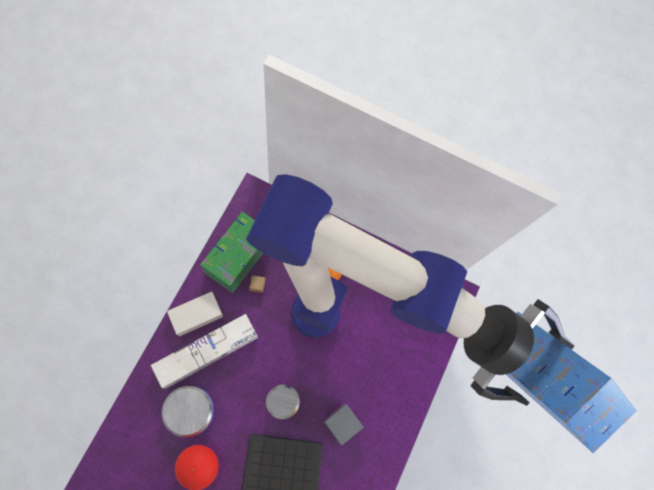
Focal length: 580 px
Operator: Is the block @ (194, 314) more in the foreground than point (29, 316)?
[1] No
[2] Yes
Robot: [2]
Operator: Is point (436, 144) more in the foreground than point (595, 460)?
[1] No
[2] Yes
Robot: [2]
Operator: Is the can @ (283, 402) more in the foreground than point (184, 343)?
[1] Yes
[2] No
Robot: [1]
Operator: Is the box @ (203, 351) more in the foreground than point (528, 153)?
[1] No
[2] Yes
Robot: [2]
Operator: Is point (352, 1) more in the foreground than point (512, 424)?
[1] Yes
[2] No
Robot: [2]
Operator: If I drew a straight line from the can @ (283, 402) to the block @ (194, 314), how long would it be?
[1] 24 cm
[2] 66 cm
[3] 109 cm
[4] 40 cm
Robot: [1]
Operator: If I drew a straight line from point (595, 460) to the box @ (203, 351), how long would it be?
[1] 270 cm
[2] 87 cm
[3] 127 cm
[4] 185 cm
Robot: [3]
